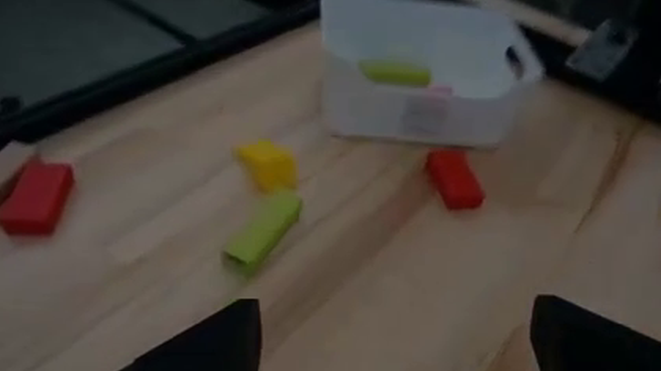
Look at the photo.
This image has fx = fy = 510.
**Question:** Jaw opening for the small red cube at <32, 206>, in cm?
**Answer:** Approximately 3.7 centimetres

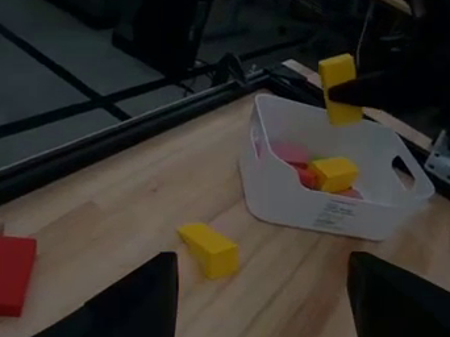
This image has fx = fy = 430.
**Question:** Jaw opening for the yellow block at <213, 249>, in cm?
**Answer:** Approximately 3.2 centimetres

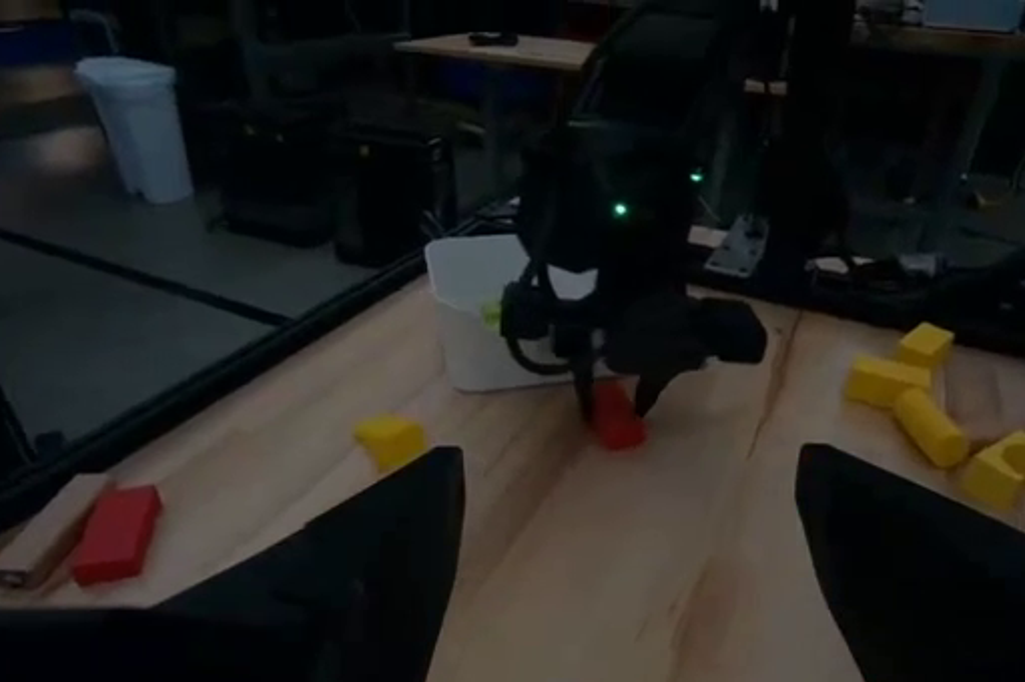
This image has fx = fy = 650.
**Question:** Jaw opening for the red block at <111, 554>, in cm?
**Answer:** Approximately 3.8 centimetres

